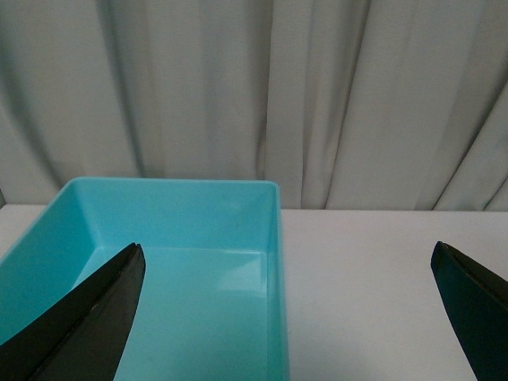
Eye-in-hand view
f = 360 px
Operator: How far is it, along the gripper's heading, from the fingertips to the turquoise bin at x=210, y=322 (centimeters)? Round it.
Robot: Approx. 17cm.
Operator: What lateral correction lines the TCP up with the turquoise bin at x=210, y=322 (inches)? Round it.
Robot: 2in left.
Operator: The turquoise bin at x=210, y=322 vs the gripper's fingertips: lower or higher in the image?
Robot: Lower.
